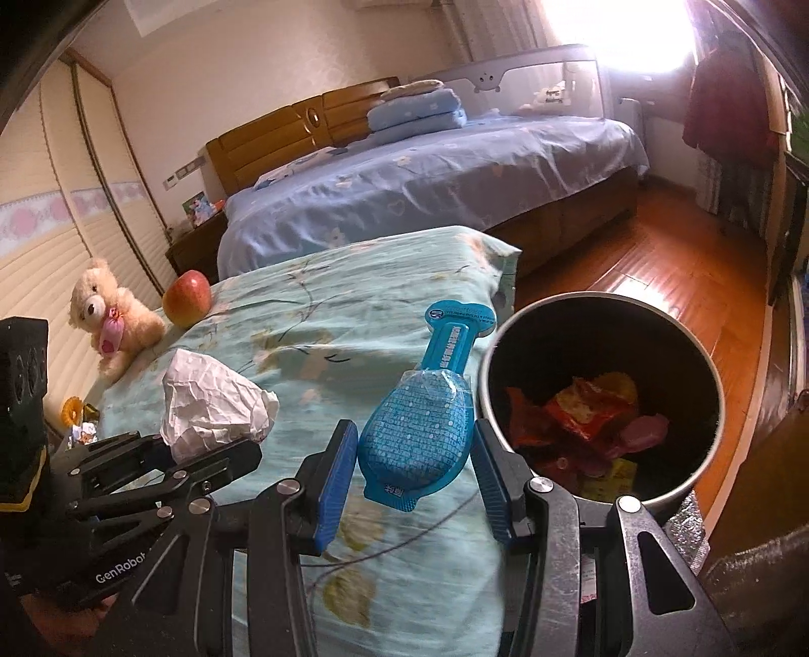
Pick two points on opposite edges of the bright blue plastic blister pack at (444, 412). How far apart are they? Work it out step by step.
Actual size ≈ 3.7 cm
Opposite edges: (395, 386), (474, 428)
Apparent size = √((474 - 395)² + (428 - 386)²) = 89 px
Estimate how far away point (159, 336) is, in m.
0.431
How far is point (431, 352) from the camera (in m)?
0.145
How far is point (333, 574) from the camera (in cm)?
12.7
